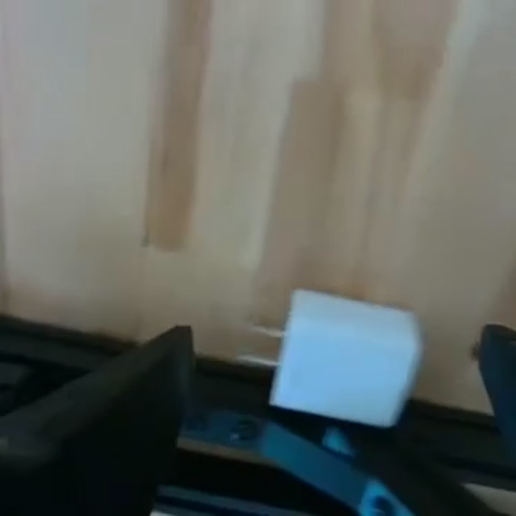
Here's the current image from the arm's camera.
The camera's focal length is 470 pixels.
Operator: In this image, how far are the gripper's fingertips from the white block near <351, 351>, in centimeters? Format: JSON
Robot: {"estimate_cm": 4.6}
